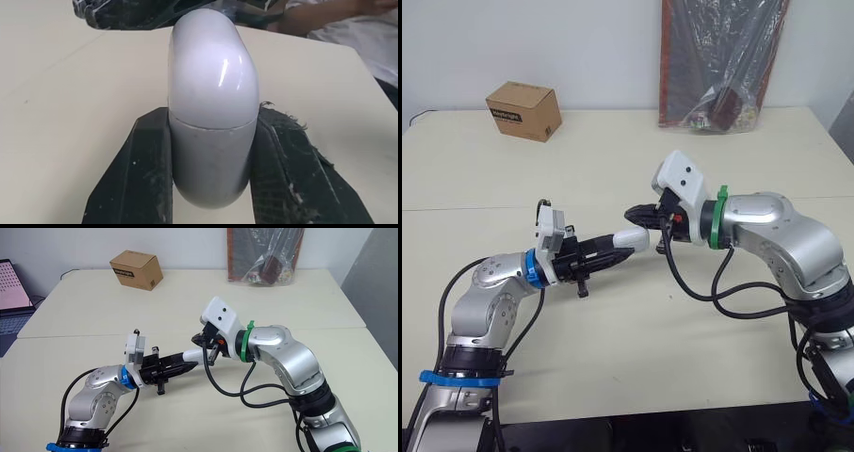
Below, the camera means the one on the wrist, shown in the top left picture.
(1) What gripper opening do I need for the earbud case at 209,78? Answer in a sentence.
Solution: A gripper closing on the earbud case at 209,78 needs an opening of about 0.8 inches.
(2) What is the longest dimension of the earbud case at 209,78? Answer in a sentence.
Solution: The true length of the earbud case at 209,78, not its pixel size, is 1.9 inches.
